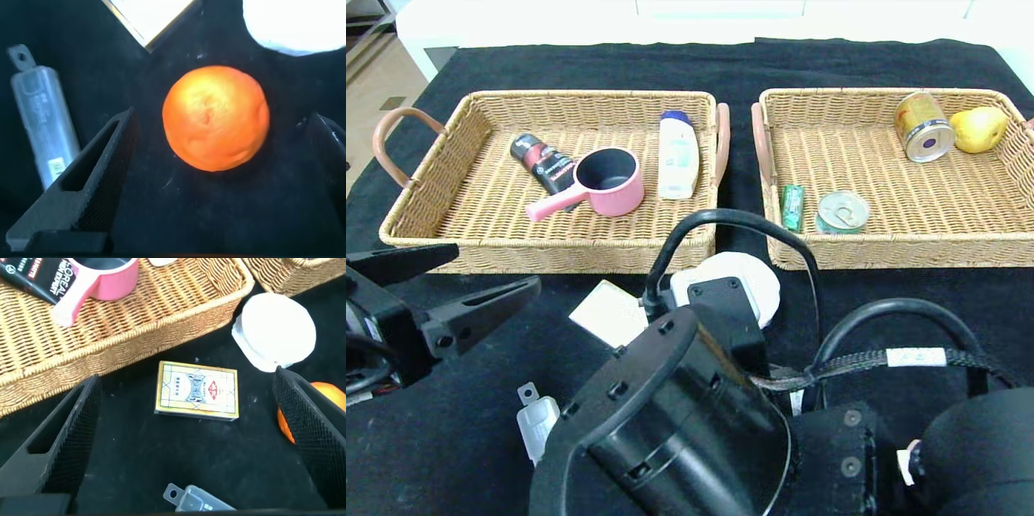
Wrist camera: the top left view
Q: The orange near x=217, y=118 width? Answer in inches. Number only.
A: 2.6
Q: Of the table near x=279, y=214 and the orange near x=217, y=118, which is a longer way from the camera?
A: table
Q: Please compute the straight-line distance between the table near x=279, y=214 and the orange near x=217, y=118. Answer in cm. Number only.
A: 11.5
